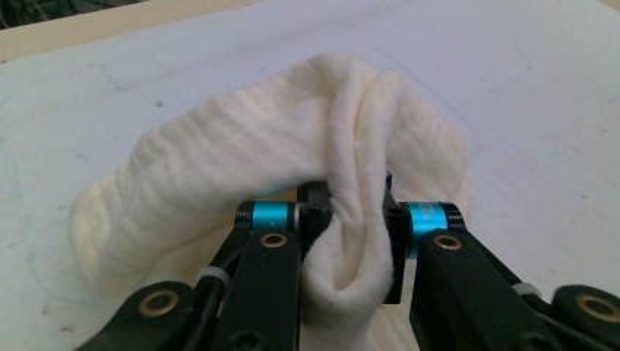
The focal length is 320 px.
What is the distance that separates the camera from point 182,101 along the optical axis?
22.8 centimetres

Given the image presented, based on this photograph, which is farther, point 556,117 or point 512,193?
point 556,117

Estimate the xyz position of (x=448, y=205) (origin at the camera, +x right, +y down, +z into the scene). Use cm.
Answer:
(3.8, 0.8, 8.8)

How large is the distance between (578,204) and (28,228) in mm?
332

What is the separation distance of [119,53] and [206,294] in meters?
0.259

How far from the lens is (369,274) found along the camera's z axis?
78 mm

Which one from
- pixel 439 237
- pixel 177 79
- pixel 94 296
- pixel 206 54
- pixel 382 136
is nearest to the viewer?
pixel 439 237

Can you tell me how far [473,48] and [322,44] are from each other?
0.149 m

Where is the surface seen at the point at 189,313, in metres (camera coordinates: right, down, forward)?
(-0.020, 0.023, 0.053)

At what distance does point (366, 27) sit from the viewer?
31.0 centimetres

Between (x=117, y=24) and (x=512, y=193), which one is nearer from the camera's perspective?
(x=512, y=193)

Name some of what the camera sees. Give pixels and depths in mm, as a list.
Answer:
- cloth [293, 154]: 106 mm
- white mat [528, 95]: 274 mm

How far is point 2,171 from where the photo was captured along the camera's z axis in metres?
0.182

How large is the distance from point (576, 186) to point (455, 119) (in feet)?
0.307

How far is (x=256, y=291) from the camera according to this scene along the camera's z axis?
0.188 feet

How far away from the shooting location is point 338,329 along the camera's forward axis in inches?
3.08

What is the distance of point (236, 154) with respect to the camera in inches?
4.30

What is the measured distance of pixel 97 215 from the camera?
0.436 ft
